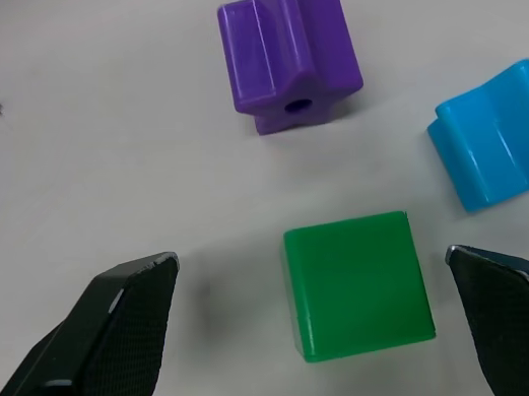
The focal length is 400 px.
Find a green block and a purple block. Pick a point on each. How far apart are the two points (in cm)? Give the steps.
Green block: at (358, 284), depth ≈ 8.9 cm
Purple block: at (290, 58), depth ≈ 9.0 cm
Gap in the image plane ≈ 5.3 cm
Depth gap = 9.0 - 8.9 = 0.1 cm
Distance = √(gap in the image plane² + depth gap²) = √(5.3² + 0.1²) = 5.3 cm
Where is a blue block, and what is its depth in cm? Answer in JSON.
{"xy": [509, 132], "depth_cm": 10.0}
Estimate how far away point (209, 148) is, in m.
0.123
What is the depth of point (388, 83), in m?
0.123
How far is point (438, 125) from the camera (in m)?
0.108
